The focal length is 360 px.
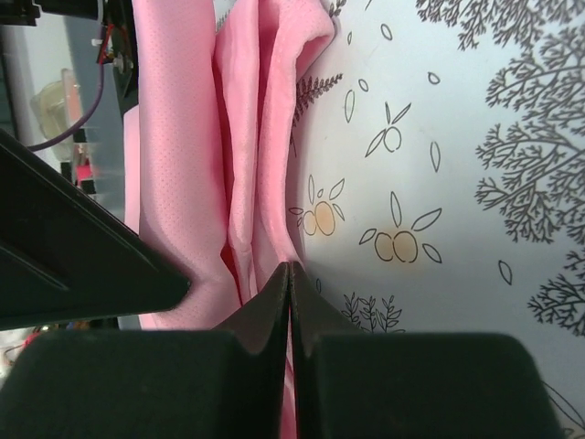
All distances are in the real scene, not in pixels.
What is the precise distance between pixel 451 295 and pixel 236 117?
0.096m

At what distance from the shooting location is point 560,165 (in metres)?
0.071

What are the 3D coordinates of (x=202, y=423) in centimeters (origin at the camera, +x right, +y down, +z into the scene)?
(-0.7, 1.6, 2.9)

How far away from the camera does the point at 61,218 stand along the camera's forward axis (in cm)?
10.5

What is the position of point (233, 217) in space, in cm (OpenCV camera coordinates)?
(-2.3, -0.2, 14.0)

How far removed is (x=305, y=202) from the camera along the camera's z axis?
0.467 feet

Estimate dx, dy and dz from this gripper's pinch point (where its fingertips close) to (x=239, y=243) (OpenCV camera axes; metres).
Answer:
(-0.020, -0.011, -0.007)

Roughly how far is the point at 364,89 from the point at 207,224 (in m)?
0.072

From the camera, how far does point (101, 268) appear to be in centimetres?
11.1

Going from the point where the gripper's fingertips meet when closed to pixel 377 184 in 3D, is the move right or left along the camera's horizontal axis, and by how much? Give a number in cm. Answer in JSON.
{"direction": "right", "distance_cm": 2.8}

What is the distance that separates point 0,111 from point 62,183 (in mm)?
2347

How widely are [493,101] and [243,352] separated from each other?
0.250 feet

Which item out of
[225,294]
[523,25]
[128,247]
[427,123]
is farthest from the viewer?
[225,294]

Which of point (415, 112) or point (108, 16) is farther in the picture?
point (108, 16)

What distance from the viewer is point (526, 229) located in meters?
0.078

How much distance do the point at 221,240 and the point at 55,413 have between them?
109mm

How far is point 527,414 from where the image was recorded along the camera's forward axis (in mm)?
29

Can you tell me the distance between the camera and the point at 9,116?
186.7 cm

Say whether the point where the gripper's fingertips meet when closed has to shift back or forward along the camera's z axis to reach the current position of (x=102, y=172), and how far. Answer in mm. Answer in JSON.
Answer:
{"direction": "forward", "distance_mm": 454}

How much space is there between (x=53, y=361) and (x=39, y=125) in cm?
239.6

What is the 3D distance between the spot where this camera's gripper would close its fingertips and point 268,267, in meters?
0.009

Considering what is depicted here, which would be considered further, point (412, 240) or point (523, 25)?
point (412, 240)

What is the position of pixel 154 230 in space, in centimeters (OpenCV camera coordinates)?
(-4.8, 0.2, 12.4)

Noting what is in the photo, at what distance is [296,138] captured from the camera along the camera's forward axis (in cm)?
14.1

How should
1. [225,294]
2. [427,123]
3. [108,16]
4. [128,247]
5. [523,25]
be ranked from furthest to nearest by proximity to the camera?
[108,16], [225,294], [128,247], [427,123], [523,25]

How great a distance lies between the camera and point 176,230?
0.125 metres

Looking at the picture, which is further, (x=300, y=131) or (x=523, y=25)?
(x=300, y=131)
